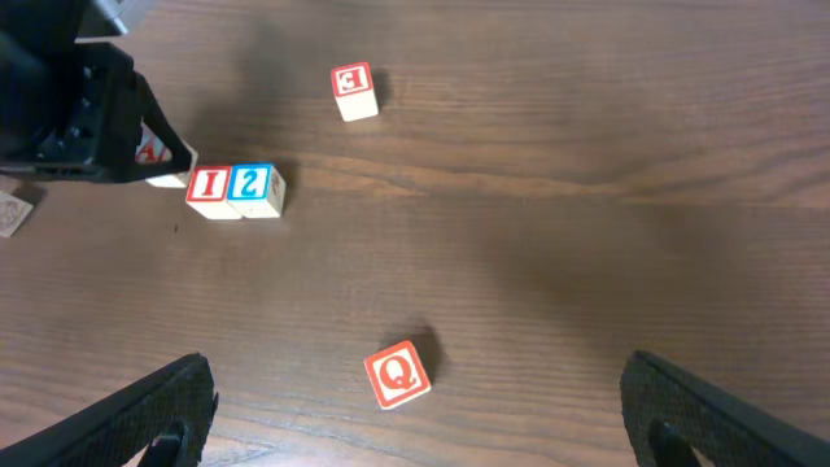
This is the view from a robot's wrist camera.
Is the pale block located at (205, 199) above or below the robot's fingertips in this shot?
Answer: Above
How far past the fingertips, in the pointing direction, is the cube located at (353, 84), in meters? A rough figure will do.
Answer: About 0.27 meters
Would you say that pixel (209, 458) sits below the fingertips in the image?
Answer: Yes
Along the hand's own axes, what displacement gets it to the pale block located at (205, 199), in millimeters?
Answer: Left 147 millimeters / down 31 millimeters / forward 207 millimeters
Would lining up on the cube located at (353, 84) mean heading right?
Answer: No
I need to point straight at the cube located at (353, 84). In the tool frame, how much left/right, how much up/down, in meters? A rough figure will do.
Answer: Left 0.05 meters / up 0.04 meters
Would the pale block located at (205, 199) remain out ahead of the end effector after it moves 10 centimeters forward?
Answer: Yes
